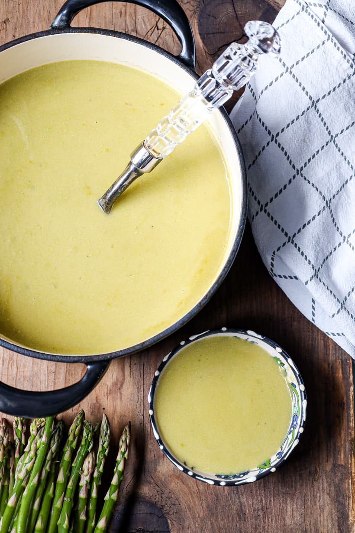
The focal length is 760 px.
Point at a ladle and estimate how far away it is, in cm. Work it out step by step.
Pixel: (197, 105)
Edge pixels: (99, 206), (272, 27)
Size in the image = √((272 - 99)² + (206 - 27)²) = 249 px
Real size ≈ 17.6 cm
Distance = focal length · real size / size in the image = 760 · 17.6 / 249 = 53.7 cm
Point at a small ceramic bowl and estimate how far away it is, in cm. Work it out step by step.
Pixel: (294, 420)
Edge pixels: (195, 478), (284, 351)
Size in the image = √((284 - 195)² + (478 - 351)²) = 155 px
Real size ≈ 13.3 cm
Distance = focal length · real size / size in the image = 760 · 13.3 / 155 = 65.2 cm
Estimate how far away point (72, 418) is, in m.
0.690
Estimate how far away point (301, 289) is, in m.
0.660
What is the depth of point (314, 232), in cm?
63.9
